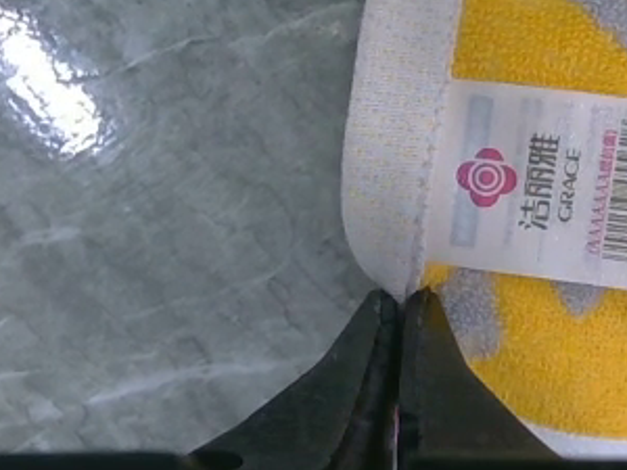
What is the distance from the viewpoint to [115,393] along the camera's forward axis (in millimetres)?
185

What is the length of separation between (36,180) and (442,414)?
0.383 feet

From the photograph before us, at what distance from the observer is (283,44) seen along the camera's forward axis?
172 millimetres

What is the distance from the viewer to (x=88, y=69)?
173 millimetres

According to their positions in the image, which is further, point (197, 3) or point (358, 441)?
point (197, 3)

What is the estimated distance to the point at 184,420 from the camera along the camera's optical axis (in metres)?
0.186

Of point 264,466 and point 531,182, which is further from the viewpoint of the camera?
point 531,182

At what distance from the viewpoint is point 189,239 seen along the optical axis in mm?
179

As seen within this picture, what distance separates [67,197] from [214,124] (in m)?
0.034

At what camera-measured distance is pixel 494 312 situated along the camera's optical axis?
158 millimetres

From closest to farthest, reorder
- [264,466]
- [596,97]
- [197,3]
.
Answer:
[264,466]
[596,97]
[197,3]

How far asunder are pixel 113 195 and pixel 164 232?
13 millimetres

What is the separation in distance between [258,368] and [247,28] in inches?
2.88

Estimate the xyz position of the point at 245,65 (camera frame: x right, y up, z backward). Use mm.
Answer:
(-14, 35, -173)

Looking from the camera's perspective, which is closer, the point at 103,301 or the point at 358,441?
the point at 358,441

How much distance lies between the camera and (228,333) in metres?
0.183

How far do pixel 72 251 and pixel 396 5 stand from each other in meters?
0.084

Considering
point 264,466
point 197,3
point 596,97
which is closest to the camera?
point 264,466

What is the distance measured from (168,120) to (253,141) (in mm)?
18

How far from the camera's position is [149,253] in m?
0.180

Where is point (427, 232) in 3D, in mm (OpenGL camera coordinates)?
(22, 0, -157)

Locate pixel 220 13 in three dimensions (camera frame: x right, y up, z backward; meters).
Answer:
(-0.019, 0.045, -0.171)

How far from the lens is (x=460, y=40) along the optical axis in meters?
0.153
